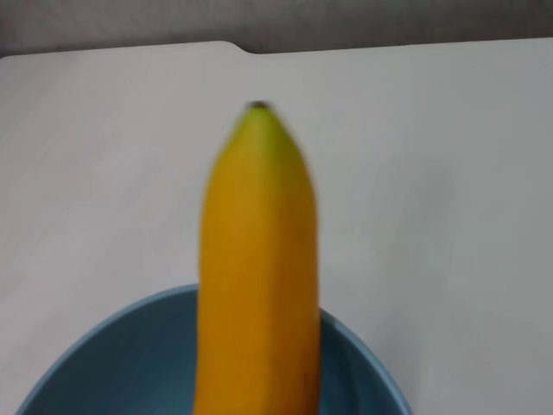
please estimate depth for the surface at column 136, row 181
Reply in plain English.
Approximately 452 millimetres.

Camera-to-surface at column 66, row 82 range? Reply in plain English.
About 602 millimetres.

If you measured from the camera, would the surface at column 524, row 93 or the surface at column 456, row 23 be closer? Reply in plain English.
The surface at column 524, row 93 is closest.

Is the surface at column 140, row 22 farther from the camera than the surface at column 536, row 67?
Yes

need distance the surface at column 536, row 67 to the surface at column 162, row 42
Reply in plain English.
They're about 404 millimetres apart.

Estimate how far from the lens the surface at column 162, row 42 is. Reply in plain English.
Somewhere near 611 millimetres.

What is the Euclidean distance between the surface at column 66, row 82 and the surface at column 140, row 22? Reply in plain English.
Approximately 109 millimetres.

